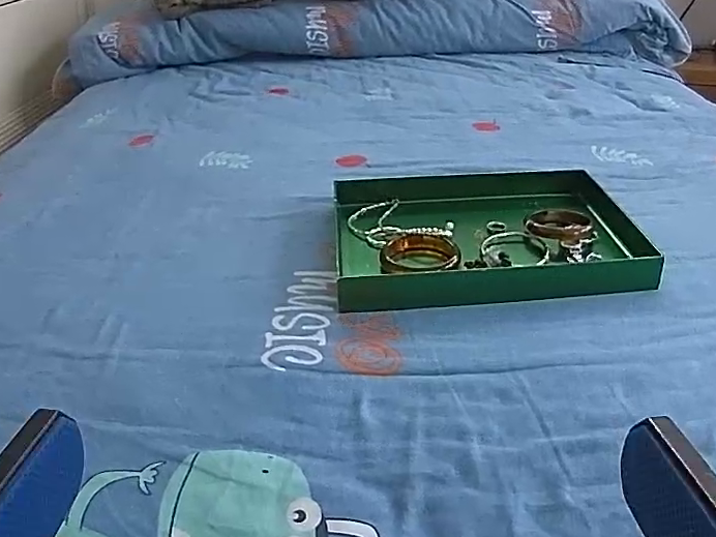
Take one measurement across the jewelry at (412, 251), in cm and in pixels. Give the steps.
Real span ≈ 7.6 cm
Edges: (380, 253), (459, 249)
Span in the image = sqrt((459 - 380)^2 + (253 - 249)^2) = 79 px
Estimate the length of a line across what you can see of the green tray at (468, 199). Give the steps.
Real span ≈ 31.2 cm
Edges: (335, 246), (638, 227)
Span in the image = sqrt((638 - 335)^2 + (246 - 227)^2) = 304 px
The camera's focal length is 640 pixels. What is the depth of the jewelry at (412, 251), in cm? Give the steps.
Distance = focal length * real span / span in the image = 640 * 7.6 / 79 = 61.6 cm
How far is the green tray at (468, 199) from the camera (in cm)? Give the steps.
Distance = focal length * real span / span in the image = 640 * 31.2 / 304 = 65.7 cm
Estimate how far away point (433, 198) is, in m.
0.727
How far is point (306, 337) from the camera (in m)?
0.512
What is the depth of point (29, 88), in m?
1.652
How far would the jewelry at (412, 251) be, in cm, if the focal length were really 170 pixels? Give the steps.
Distance = focal length * real span / span in the image = 170 * 7.6 / 79 = 16.4 cm
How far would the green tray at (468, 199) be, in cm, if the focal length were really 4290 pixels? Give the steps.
Distance = focal length * real span / span in the image = 4290 * 31.2 / 304 = 440.3 cm
